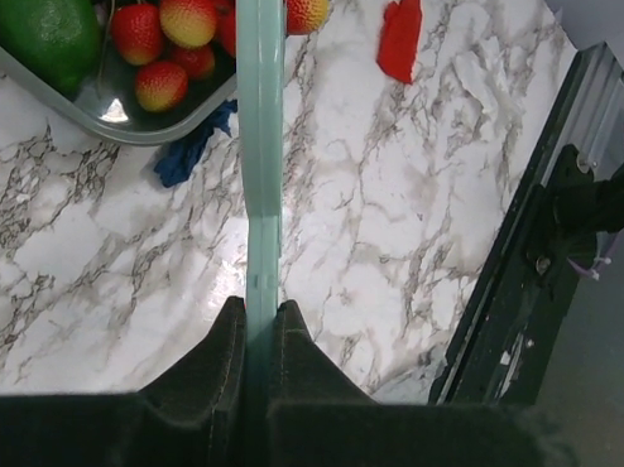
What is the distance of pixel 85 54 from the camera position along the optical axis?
0.989ft

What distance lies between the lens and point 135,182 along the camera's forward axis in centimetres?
36.4

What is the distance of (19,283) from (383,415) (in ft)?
1.114

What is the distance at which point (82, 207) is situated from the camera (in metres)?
0.341

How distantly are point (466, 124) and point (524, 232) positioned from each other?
6.15 inches

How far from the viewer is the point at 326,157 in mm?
466

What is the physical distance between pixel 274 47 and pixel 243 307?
65 millimetres

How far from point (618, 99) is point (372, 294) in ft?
1.899

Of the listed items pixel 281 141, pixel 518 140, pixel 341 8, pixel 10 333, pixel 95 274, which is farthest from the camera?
pixel 518 140

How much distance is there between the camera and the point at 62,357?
322 mm

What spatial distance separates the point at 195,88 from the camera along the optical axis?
1.221 feet

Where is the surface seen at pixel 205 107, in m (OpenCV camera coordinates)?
(-0.072, -0.085, 0.333)

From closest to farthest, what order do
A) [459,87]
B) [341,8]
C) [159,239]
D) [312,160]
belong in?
1. [159,239]
2. [312,160]
3. [341,8]
4. [459,87]

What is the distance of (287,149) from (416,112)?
17.4 centimetres

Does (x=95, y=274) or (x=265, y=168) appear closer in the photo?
(x=265, y=168)

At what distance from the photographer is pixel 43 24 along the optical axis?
0.282m

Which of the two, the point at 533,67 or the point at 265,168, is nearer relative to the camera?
the point at 265,168

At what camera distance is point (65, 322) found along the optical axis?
325mm

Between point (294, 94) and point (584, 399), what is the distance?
0.539m

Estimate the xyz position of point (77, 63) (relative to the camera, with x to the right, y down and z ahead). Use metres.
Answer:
(-0.144, -0.105, 0.299)

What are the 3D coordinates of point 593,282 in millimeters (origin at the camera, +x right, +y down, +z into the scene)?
(384, 67, 689)

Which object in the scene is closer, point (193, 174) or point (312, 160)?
point (193, 174)

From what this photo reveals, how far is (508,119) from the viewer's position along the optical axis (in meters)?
0.630
